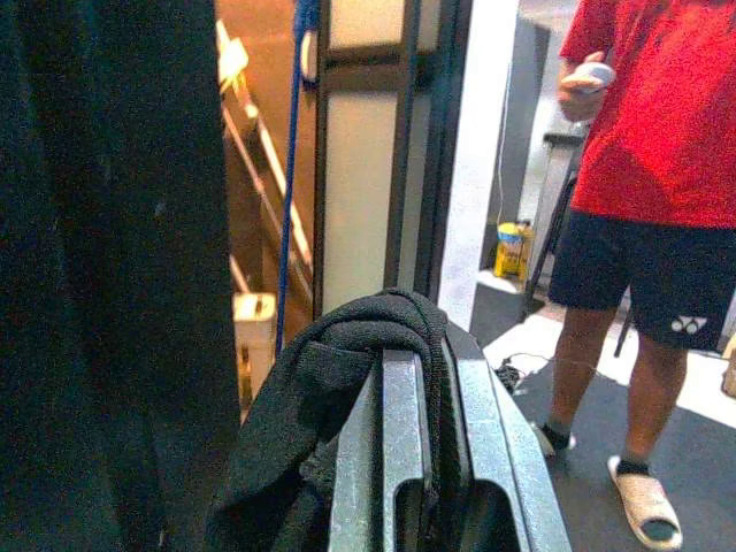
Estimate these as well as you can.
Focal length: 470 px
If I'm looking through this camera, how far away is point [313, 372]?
about 4.1 inches
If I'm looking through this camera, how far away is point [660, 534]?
about 41.3 inches
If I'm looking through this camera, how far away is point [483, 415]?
about 3.0 inches
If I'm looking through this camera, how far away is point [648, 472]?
about 45.5 inches
